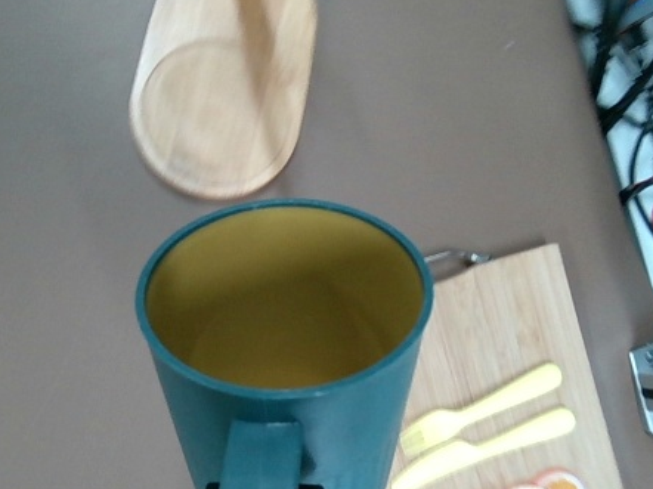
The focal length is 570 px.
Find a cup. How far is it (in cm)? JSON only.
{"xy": [282, 309], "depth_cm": 21.0}
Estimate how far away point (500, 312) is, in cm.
49.4
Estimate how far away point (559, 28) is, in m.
0.524
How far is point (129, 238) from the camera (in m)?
0.460
